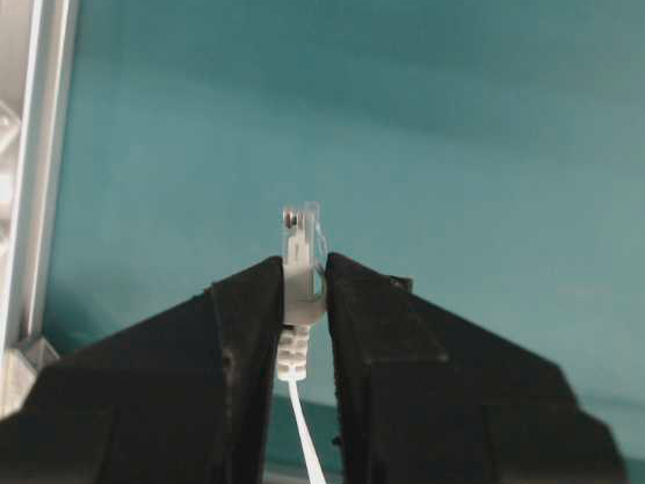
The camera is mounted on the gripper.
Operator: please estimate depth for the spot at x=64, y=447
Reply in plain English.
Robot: Somewhere near 69 millimeters.
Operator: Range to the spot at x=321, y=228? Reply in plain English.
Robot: That's 238 millimeters.
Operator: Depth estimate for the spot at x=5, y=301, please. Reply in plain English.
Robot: Estimated at 212 millimeters.
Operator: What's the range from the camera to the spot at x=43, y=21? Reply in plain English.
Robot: 209 millimeters.
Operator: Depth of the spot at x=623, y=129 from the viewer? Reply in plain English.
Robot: The spot at x=623, y=129 sits about 232 millimeters away.
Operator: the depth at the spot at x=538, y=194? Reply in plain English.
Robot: Looks like 235 millimeters.
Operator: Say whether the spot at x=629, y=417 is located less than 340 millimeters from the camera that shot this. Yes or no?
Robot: yes
